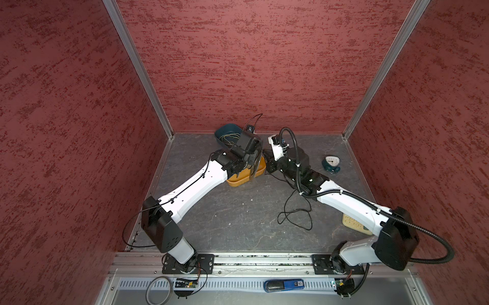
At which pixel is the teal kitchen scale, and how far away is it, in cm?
(331, 163), 103.8 cm
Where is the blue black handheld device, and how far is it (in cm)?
(269, 286), 66.7 cm
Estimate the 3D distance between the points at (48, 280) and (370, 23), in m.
1.42
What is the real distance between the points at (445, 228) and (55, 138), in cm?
127.7
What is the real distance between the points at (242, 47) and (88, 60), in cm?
58.5
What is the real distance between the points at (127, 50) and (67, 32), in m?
0.28
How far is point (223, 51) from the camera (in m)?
0.85
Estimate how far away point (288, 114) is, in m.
1.14
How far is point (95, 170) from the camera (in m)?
0.67
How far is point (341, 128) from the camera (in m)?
1.24
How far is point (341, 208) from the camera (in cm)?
52.5
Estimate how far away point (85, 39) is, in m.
0.63
